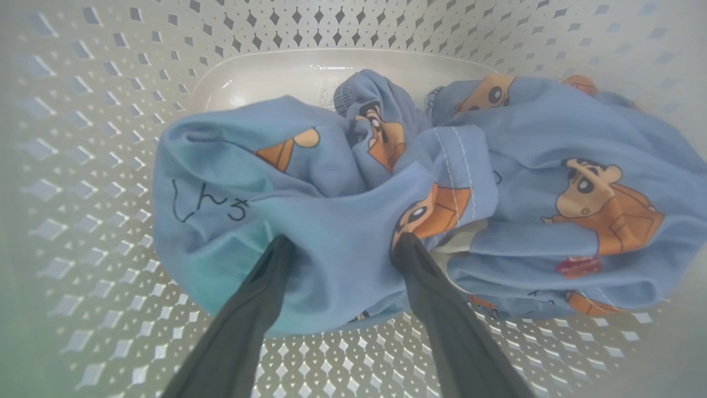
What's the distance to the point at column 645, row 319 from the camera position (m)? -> 0.132m.
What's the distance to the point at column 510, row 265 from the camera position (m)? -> 0.122m.
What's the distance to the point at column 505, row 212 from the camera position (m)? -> 0.125m.
